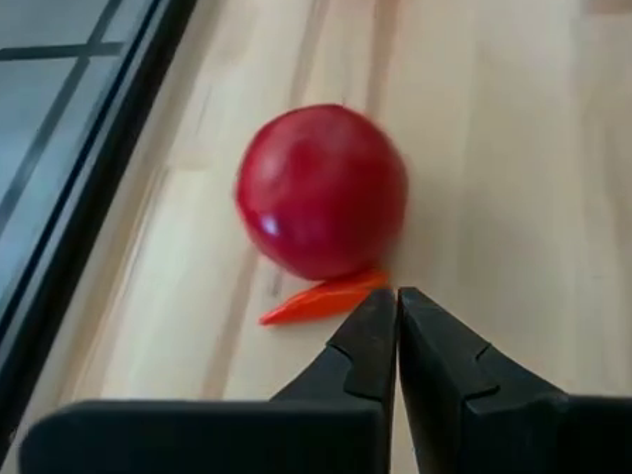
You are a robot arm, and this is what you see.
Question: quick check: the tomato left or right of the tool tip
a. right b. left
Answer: b

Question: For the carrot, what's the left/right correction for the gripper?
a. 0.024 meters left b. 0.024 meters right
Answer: a

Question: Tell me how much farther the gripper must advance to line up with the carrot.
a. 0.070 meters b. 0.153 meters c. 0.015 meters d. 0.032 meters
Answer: a

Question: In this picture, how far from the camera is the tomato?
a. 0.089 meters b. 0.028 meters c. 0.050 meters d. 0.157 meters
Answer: d

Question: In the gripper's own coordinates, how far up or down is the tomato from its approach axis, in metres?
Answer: 0.015 meters up

